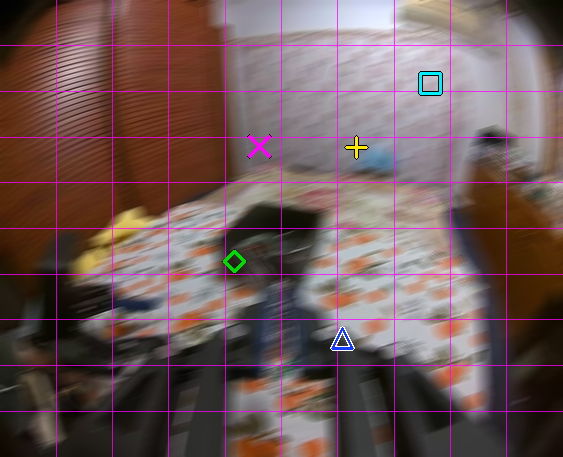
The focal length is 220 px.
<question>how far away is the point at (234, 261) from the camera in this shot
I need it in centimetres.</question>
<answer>30.0 centimeters.</answer>
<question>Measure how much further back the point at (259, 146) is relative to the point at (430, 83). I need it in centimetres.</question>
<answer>108.6 centimeters.</answer>
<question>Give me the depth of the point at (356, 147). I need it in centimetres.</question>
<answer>189.3 centimeters.</answer>
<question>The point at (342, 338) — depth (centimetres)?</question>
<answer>7.4 centimeters.</answer>
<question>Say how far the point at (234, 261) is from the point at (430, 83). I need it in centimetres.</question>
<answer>216.5 centimeters.</answer>
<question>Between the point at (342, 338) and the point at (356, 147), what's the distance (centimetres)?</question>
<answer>215.2 centimeters.</answer>
